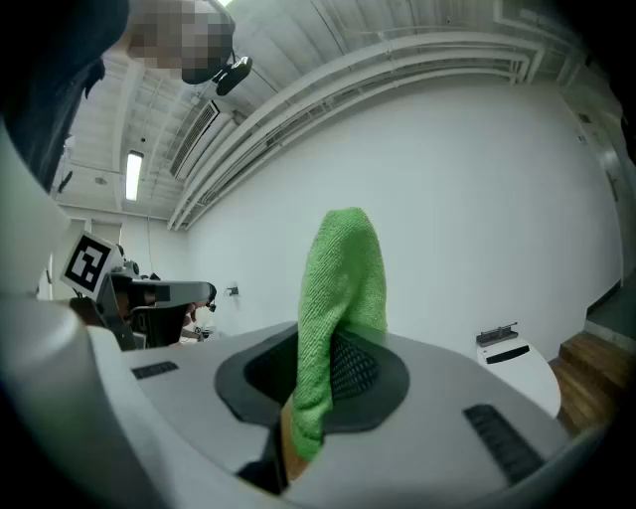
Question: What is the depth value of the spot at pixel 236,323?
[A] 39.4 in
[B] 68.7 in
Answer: [B]

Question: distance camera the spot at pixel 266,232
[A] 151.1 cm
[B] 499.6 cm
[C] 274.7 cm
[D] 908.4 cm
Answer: [A]

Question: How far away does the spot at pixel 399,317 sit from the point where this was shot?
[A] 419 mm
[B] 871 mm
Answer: [B]

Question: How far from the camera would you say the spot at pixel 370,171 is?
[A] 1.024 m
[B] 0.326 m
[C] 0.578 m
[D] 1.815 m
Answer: [A]

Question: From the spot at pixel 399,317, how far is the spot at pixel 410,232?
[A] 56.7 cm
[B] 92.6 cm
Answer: [A]

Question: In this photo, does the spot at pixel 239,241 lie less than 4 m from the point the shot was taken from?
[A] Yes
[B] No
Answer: [A]

